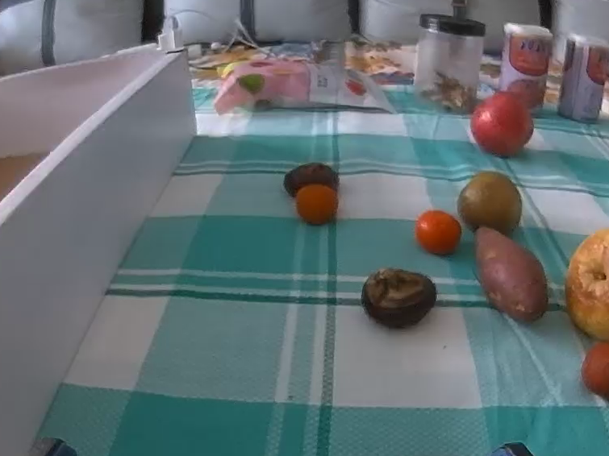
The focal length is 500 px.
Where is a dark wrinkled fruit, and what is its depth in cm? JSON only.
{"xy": [396, 296], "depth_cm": 26.8}
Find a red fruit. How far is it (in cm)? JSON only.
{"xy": [501, 125], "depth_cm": 42.6}
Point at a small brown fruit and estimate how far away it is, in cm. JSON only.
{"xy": [608, 367], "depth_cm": 21.2}
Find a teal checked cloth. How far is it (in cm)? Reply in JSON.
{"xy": [253, 415], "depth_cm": 23.6}
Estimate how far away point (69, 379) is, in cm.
25.6
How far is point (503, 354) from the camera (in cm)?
25.5
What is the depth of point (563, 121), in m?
0.544
